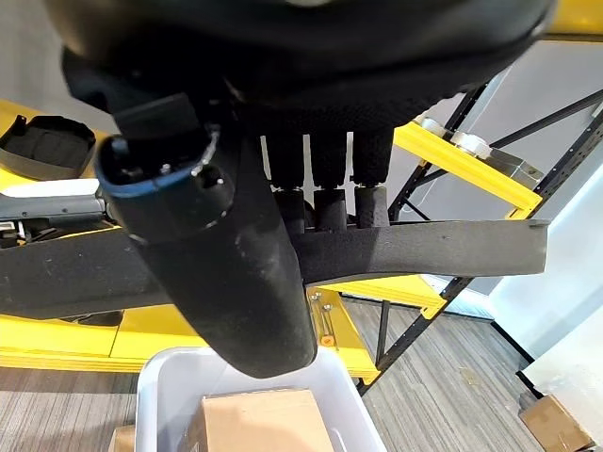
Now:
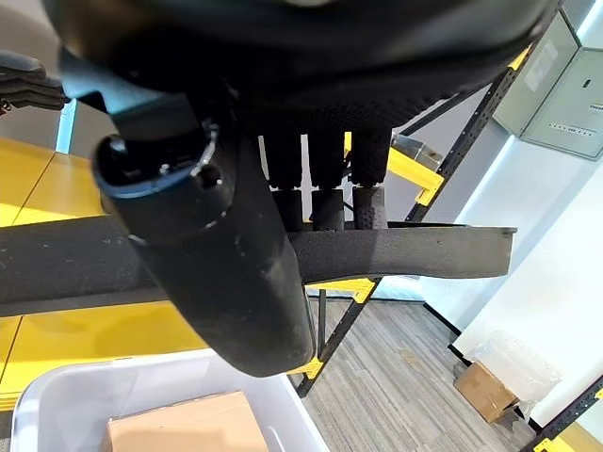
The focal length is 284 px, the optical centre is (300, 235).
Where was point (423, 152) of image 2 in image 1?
[522, 169]
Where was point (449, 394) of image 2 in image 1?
[513, 424]
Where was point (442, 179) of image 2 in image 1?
[540, 198]
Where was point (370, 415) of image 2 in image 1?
[424, 431]
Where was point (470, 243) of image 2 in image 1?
moved
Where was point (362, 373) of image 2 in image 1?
[417, 386]
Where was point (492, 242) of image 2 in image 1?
moved
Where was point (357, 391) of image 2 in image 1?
[411, 404]
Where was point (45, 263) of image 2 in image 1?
moved
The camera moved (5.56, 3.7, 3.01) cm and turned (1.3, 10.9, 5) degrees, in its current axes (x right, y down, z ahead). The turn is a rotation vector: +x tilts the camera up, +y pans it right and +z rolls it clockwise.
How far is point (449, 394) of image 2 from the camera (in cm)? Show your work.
Same point in image 1: (513, 424)
Lens distortion: small
Without the rotation = (513, 424) rotated by (-1.3, -10.9, -5) degrees = (454, 396)
Parallax in x = 454 - 449 = 5 px, too small to triangulate
Estimated depth: about 166.3 cm
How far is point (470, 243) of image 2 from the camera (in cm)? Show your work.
Same point in image 1: it moved, so can't triangulate
Estimated depth: about 11.4 cm
